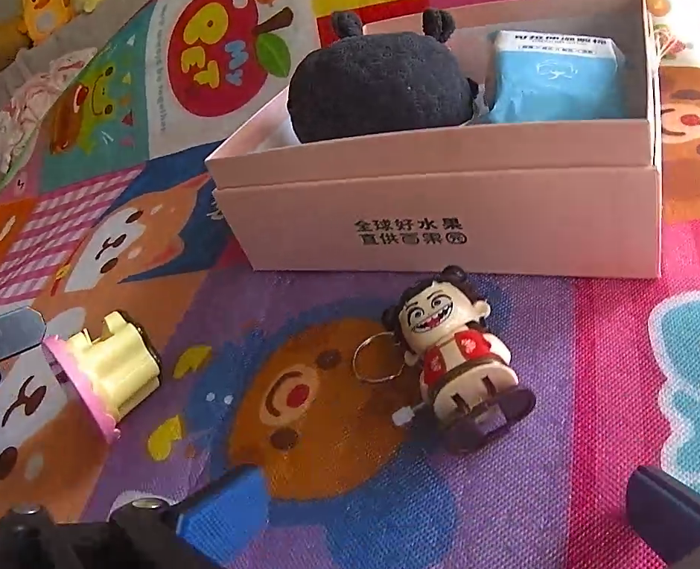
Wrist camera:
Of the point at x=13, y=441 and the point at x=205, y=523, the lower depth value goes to the point at x=205, y=523.
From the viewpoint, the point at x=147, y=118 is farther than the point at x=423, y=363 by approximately 13.8 inches.
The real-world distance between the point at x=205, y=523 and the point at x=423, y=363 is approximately 3.9 inches.
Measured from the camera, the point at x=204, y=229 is 14.3 inches away.
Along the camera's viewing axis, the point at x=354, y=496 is 6.8 inches out.
